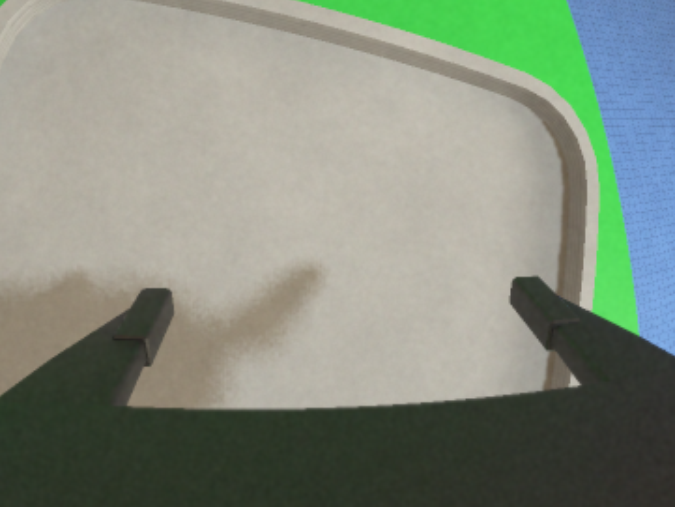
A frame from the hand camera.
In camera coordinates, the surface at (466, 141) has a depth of 22.0 centimeters.
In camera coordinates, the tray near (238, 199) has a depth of 19.1 centimeters.
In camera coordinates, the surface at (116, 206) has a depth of 17.8 centimeters.
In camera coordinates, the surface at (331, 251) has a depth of 19.9 centimeters.
